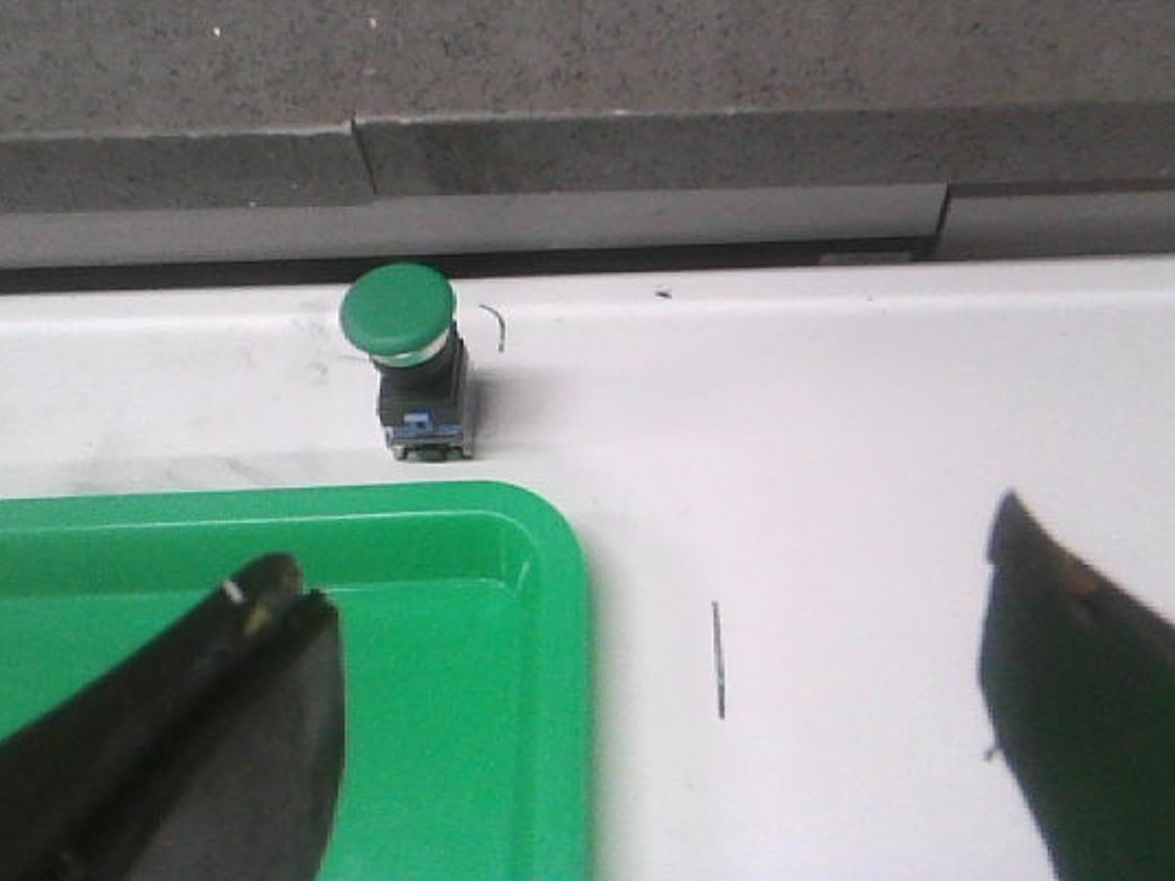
What's the camera's distance to the green button seen at (396, 315)? Tell me briefly. -> About 35.7 cm.
How wide must the gripper open to fit around the green button seen at (396, 315)? Tell me briefly. -> Maybe 3.6 cm.
